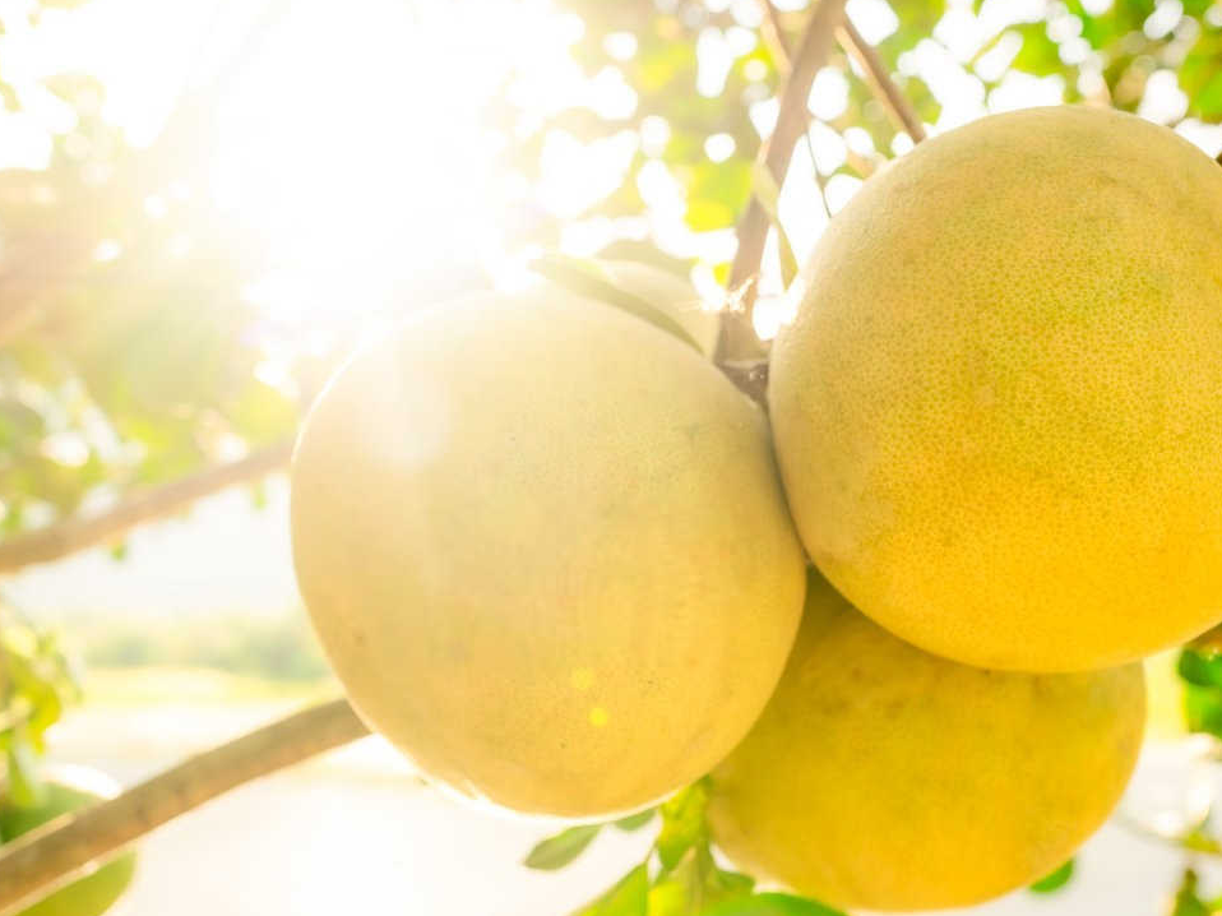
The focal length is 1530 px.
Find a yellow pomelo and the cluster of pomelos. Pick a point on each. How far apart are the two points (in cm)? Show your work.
Yellow pomelo: pixel (1049, 394), depth: about 39.6 cm
Cluster of pomelos: pixel (888, 459), depth: about 41.4 cm
Offset across the image: about 4.0 cm
Depth offset = 41.4 - 39.6 = 1.8 cm
Straight-line distance = sqrt(offset across the image^2 + depth offset^2) = sqrt(4.0^2 + 1.8^2) = 4.4 cm
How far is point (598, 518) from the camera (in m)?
0.426
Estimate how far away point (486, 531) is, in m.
0.423
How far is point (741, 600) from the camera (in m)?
0.445
